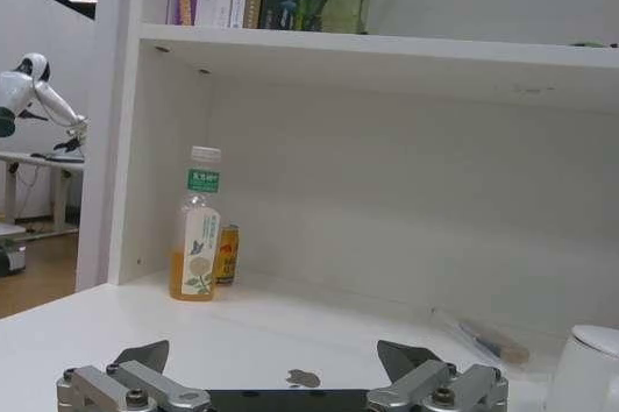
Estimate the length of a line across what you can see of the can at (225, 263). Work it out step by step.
True size ≈ 9.3 cm
Edges: (223, 285), (231, 225)
Size in the image = √((231 - 223)² + (285 - 225)²) = 61 px
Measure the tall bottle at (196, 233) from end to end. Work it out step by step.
True size ≈ 20.3 cm
Edges: (190, 300), (204, 146)
Size in the image = √((204 - 190)² + (300 - 146)²) = 155 px
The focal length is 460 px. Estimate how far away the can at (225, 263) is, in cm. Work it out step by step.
Depth = focal length × true size / size in the image = 460 × 9.3 / 61 = 70.1 cm
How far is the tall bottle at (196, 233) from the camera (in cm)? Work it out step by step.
Depth = focal length × true size / size in the image = 460 × 20.3 / 155 = 60.2 cm
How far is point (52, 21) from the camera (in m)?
4.446
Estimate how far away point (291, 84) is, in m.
0.752
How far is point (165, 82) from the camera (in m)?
0.653
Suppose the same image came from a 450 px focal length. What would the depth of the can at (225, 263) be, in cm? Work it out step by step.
Depth = focal length × true size / size in the image = 450 × 9.3 / 61 = 68.6 cm
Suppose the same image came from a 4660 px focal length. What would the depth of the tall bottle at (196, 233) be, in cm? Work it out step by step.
Depth = focal length × true size / size in the image = 4660 × 20.3 / 155 = 610.3 cm
